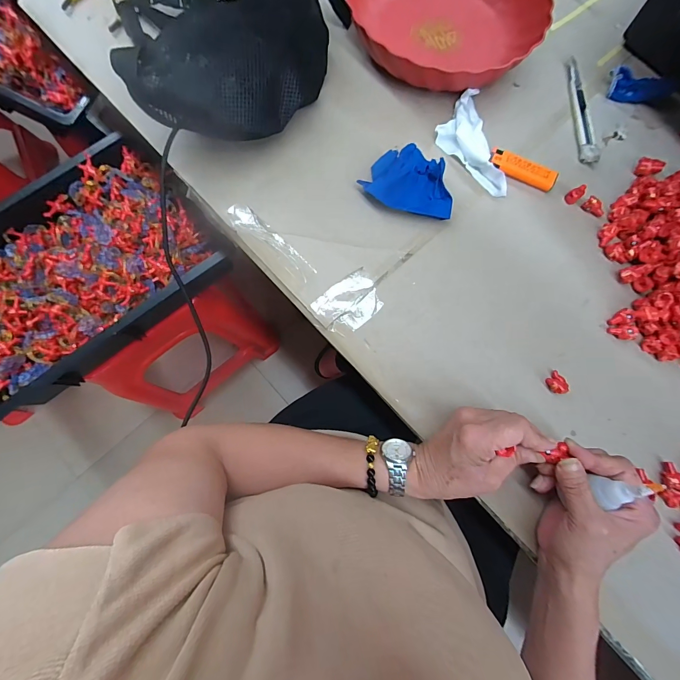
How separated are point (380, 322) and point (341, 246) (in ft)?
0.336

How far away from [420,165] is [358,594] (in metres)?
0.412

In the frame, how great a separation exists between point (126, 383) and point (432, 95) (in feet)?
2.391

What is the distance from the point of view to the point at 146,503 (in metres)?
0.210

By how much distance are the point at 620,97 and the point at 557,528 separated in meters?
0.521

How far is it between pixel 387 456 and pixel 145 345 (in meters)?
0.557

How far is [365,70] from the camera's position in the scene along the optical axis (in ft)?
1.452

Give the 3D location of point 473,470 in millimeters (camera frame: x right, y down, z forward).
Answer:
(113, 111, 293)

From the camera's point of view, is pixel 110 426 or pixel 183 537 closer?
pixel 183 537

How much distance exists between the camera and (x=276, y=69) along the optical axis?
0.354 meters

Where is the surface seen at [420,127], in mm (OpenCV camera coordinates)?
(99, -263, 425)

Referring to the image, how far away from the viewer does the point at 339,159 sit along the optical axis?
419 millimetres

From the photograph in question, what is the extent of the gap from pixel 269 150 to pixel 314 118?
0.070 meters

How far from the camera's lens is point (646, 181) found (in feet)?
1.345

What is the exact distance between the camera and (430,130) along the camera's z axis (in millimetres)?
423

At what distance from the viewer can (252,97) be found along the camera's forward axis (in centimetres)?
35.8

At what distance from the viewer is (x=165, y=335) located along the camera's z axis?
2.286ft

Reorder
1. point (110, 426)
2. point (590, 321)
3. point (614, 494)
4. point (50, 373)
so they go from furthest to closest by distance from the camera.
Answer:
point (110, 426) → point (50, 373) → point (590, 321) → point (614, 494)

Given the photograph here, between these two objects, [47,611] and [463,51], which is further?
[463,51]

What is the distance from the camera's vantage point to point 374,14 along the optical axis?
1.482ft

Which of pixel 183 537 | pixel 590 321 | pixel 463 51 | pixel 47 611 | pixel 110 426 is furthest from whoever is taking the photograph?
pixel 110 426

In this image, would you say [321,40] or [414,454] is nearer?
[414,454]

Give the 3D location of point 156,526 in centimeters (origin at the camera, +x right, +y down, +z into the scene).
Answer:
(-9.8, 10.0, 18.5)
